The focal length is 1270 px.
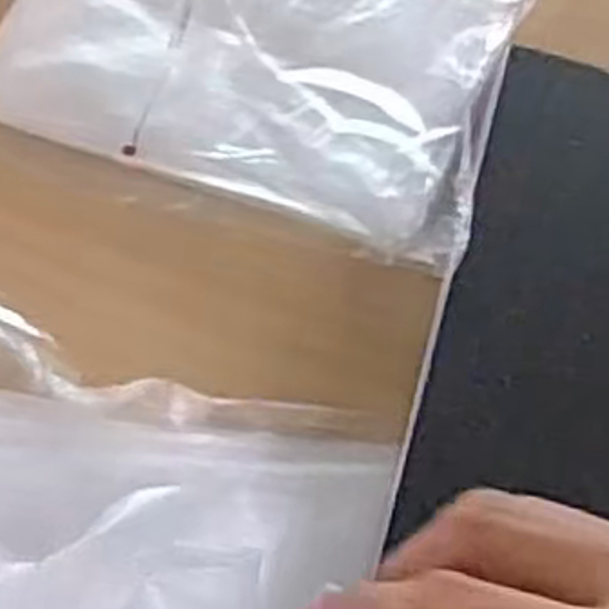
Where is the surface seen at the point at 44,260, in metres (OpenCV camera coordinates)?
(-0.108, -0.018, 0.523)

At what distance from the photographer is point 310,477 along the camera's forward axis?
481 millimetres

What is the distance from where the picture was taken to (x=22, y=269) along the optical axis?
52.2 centimetres

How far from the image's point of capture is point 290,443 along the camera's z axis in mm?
488

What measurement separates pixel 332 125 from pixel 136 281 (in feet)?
0.363

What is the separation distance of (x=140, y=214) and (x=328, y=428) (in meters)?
0.121

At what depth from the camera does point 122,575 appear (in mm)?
438

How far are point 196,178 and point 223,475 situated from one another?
0.131m

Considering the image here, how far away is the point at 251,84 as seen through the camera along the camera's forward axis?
22.22 inches

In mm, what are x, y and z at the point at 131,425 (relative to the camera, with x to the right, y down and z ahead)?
(-66, 46, 486)

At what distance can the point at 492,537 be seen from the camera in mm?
271

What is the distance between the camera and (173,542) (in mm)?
450

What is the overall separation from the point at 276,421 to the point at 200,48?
0.182 m

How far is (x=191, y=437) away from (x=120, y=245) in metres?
0.090

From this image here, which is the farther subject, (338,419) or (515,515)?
(338,419)

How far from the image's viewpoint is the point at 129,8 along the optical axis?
57.5 centimetres

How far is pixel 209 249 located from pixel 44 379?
0.086 meters

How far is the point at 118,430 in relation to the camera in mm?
484

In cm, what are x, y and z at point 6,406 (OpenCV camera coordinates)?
(-11.4, 3.9, 48.1)

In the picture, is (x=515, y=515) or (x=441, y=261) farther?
(x=441, y=261)
